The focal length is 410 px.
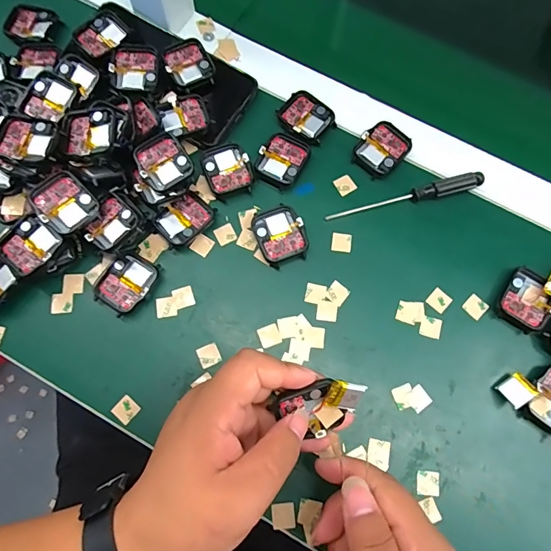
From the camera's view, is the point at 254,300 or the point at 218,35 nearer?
the point at 254,300

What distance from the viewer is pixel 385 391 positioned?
0.301 metres

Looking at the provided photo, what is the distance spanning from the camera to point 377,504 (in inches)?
8.77

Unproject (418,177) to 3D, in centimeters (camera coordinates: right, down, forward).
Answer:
(11.9, -8.1, 34.0)

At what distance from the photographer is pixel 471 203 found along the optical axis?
13.14 inches

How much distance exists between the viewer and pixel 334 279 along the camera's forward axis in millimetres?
322

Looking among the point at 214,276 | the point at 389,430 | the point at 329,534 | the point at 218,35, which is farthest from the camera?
the point at 218,35

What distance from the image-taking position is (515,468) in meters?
0.290

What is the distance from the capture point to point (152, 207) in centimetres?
32.0

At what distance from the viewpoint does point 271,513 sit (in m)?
0.278

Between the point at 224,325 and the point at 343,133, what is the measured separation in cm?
19.1

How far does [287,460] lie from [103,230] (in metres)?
0.206

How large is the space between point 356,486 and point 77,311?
234 millimetres

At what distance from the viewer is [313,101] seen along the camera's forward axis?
0.356 meters

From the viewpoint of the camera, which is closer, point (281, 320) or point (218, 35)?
point (281, 320)

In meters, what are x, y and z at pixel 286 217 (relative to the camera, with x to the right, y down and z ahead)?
(0.009, -0.046, 0.327)

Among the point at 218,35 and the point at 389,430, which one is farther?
the point at 218,35

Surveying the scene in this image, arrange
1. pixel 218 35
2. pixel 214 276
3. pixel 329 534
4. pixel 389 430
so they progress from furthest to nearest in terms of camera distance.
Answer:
pixel 218 35 → pixel 214 276 → pixel 389 430 → pixel 329 534

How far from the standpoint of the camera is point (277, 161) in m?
0.341

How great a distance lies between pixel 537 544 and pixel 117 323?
337 millimetres

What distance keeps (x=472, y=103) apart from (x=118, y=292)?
79.5 cm

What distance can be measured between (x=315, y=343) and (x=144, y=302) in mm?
134

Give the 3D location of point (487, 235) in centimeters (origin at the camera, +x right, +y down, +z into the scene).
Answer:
(17.1, -3.2, 32.9)
